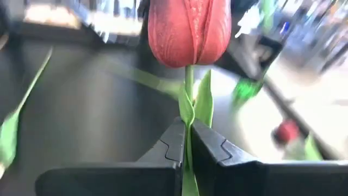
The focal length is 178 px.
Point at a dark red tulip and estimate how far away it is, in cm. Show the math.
Position in the image: (189, 30)
Edges: (148, 34), (230, 34)
Span in the image = 230 - 148 = 82 px
Physical span ≈ 4.8 cm
Distance = focal length × physical span / span in the image = 178 × 4.8 / 82 = 10.4 cm
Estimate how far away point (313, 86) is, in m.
2.557
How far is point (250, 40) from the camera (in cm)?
22.2
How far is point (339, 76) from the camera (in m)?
3.021
